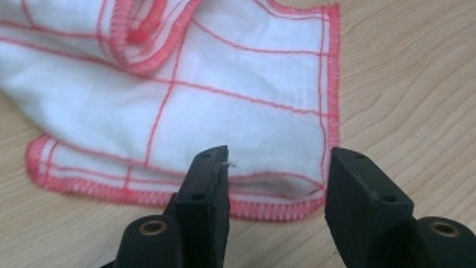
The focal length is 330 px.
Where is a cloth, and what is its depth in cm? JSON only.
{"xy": [155, 70], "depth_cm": 16.5}
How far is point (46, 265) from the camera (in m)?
0.134
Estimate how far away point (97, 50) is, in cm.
14.3
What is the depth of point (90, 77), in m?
0.157
